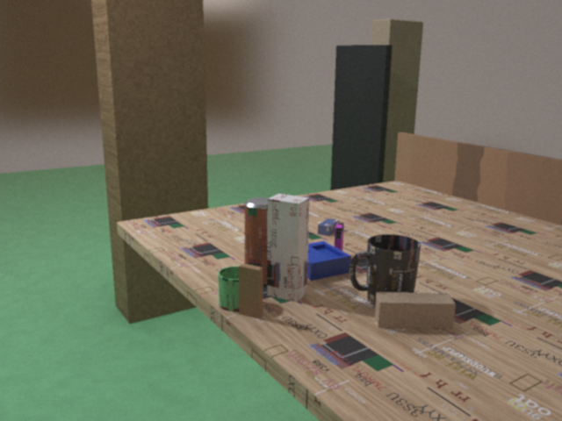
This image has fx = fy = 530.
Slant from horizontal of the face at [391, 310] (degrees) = 90
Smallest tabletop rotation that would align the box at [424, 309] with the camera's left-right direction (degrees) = 2
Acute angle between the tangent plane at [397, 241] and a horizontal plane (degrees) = 89
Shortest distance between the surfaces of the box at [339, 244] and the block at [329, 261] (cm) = 0.9
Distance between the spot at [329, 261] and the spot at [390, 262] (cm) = 14.8
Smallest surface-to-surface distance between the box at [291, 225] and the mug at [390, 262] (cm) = 6.6
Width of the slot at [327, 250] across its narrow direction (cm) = 3.0
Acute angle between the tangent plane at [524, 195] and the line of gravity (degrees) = 0
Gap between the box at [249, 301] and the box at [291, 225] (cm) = 6.2
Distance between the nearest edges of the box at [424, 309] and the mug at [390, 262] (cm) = 2.1
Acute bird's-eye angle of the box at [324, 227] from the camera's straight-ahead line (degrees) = 28
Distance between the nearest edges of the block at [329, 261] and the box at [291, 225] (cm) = 4.8
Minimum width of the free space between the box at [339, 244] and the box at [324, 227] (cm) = 9.8
